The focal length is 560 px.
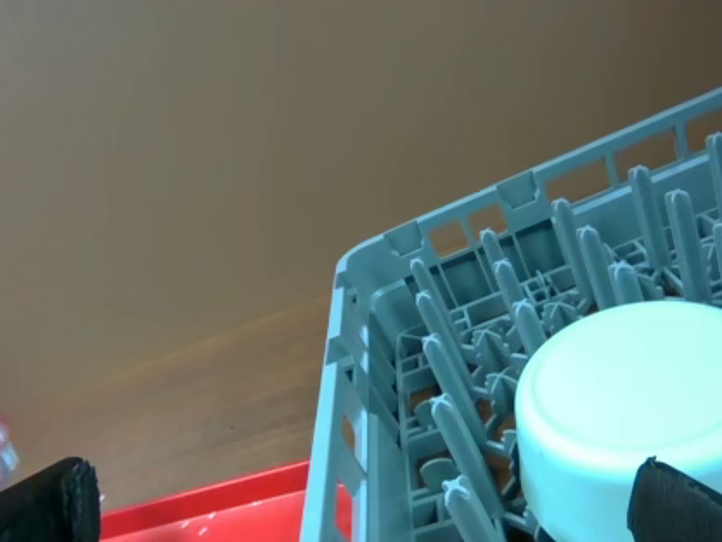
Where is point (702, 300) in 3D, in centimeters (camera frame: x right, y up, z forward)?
(21.2, -1.8, 34.5)

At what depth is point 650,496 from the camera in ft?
0.289

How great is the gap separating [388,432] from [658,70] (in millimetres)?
435

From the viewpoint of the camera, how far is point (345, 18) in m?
0.538

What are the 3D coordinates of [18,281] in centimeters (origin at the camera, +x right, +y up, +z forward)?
(-43.1, -1.3, 70.3)

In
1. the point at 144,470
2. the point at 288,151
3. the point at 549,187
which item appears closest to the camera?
the point at 549,187

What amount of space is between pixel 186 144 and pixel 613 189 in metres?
0.429

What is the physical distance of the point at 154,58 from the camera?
572 mm

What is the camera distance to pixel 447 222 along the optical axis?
1.440ft

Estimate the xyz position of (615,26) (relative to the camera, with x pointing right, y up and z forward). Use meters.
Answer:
(0.236, 0.226, 0.519)

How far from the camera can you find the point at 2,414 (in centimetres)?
80.3

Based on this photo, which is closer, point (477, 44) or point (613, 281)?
point (613, 281)

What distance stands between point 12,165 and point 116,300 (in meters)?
0.192

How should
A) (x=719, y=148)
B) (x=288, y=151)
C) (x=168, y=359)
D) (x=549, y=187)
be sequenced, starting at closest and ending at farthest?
(x=719, y=148) → (x=549, y=187) → (x=288, y=151) → (x=168, y=359)

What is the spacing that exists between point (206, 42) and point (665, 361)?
51.1cm

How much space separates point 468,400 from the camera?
0.333 metres

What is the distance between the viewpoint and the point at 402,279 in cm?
44.3

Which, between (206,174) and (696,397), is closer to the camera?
(696,397)

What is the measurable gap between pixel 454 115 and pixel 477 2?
0.339ft

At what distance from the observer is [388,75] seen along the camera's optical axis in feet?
1.827

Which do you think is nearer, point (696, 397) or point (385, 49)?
point (696, 397)

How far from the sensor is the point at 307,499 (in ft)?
0.760

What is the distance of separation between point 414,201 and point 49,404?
22.56 inches
